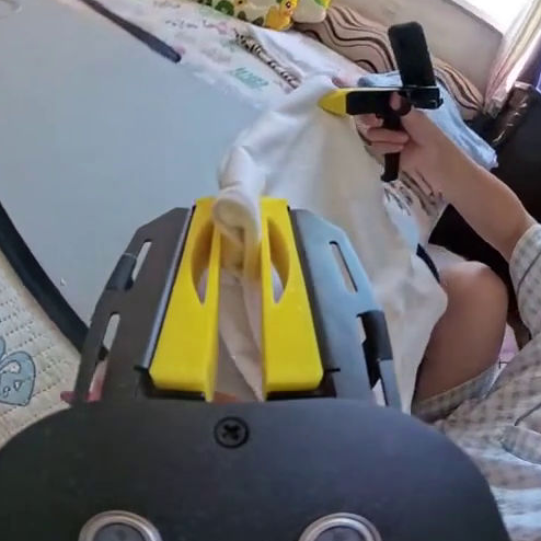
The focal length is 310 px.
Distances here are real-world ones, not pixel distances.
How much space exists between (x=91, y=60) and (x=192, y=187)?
45.0 centimetres

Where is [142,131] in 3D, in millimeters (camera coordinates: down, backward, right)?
(-212, -419, -202)

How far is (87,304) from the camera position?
26.3 cm

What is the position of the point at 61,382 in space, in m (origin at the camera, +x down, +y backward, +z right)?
(0.109, -0.225, -0.175)

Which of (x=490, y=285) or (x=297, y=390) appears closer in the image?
(x=297, y=390)

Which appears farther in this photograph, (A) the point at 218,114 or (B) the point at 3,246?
(A) the point at 218,114

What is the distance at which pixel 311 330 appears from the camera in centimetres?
7.8

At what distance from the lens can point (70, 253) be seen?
0.914ft

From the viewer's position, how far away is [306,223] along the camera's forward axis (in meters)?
0.104

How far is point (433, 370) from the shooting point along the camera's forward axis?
60.2 centimetres

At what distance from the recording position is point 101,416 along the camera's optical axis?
53mm

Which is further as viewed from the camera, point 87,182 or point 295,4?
point 295,4

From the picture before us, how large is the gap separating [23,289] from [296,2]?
63.31 inches

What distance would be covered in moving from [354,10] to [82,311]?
211.3 cm

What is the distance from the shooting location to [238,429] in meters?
0.056

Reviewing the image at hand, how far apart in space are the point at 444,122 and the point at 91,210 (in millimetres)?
821

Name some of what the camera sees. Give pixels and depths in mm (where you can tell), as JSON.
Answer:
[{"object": "long grey board", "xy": [71, 115], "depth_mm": 377}, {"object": "white garment", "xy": [329, 186]}]

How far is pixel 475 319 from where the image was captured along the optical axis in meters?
0.546
